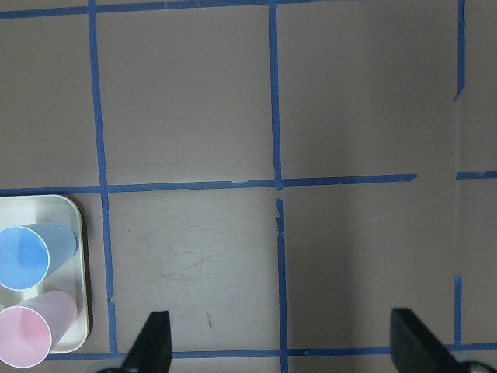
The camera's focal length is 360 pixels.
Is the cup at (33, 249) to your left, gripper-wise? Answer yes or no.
yes
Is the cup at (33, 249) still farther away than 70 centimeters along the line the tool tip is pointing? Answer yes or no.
no
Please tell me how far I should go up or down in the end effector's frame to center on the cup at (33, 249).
down by 6.1 centimeters
